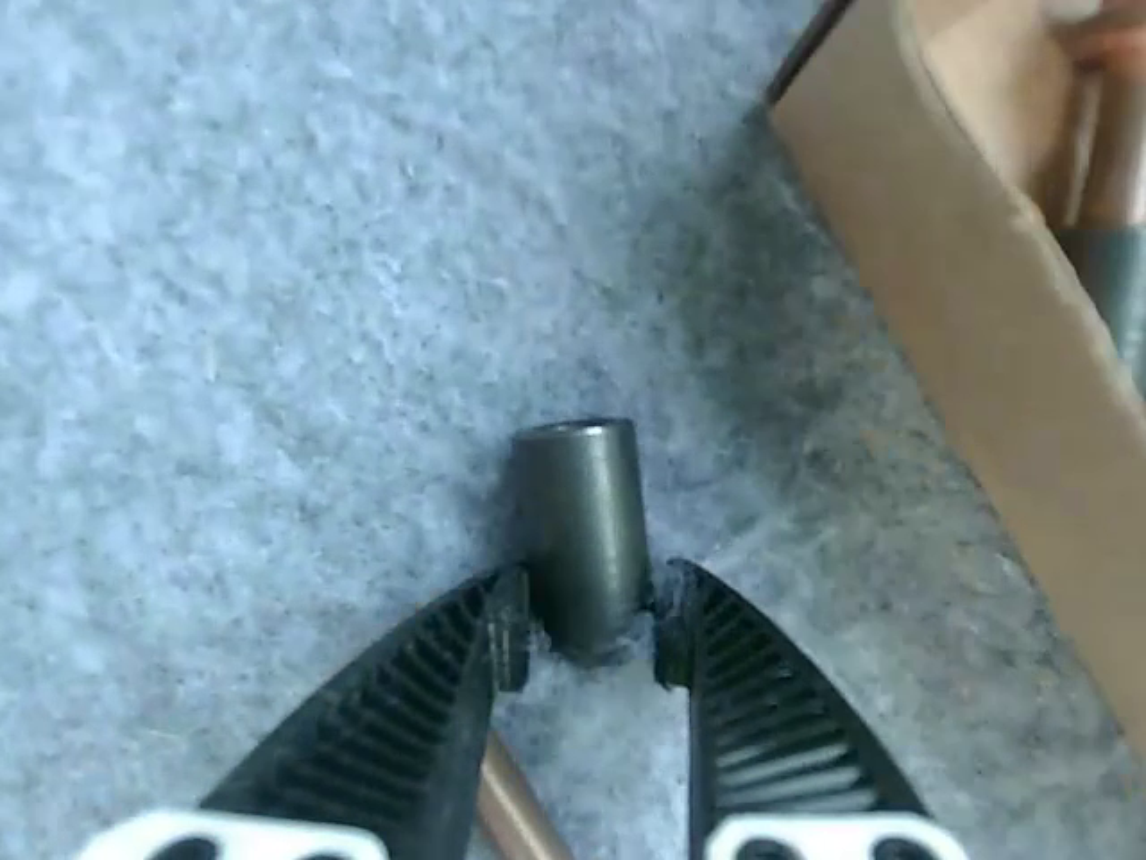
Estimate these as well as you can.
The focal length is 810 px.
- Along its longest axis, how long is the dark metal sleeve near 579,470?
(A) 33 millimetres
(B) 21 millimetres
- (A)
